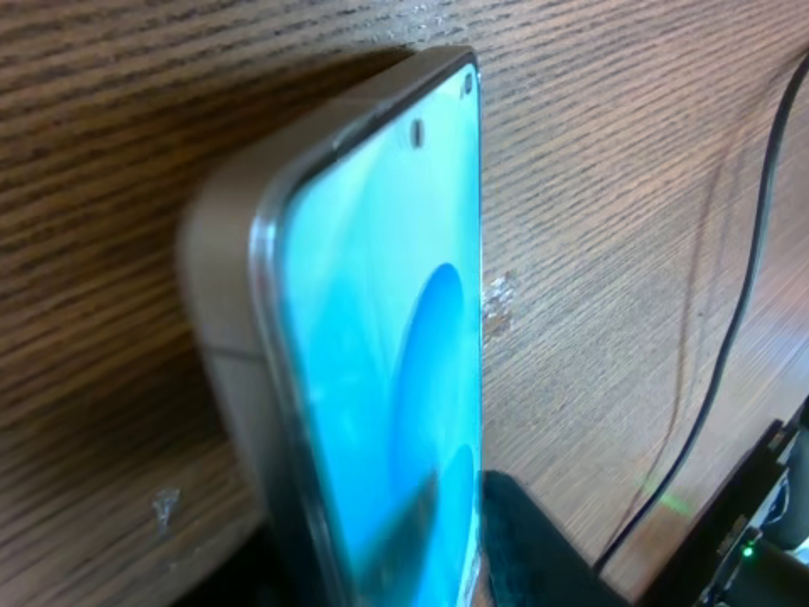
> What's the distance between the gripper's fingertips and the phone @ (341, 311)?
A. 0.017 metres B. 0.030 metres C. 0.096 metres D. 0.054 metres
D
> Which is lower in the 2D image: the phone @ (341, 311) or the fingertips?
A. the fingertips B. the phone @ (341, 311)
A
